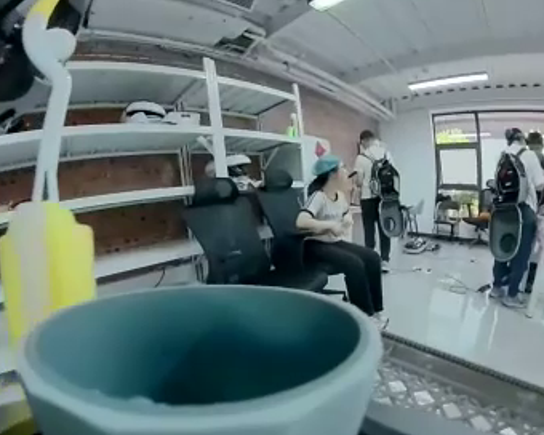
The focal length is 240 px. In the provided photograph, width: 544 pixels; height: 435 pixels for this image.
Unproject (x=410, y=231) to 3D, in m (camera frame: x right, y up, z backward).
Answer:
(2.911, -0.186, -5.016)

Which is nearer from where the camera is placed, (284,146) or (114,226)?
(114,226)

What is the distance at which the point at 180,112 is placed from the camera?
1.670 m

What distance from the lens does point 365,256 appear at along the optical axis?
1.621 m

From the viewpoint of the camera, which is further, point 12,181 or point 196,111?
point 196,111

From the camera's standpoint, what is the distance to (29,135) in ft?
2.906

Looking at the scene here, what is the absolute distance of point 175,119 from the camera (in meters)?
1.575

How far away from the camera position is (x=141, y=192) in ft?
4.456

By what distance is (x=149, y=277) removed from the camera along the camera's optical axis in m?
1.920

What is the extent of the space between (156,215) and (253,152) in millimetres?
1323

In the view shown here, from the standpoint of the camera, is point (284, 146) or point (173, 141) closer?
point (173, 141)

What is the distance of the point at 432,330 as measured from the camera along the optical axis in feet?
5.031

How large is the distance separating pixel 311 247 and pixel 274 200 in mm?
465

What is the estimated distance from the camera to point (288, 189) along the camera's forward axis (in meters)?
2.154

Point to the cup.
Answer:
(196, 399)

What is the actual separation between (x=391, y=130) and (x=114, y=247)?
5758 millimetres

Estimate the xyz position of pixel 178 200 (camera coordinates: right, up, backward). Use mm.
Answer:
(-862, 181, -2174)

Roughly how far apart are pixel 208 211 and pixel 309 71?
2.617 m
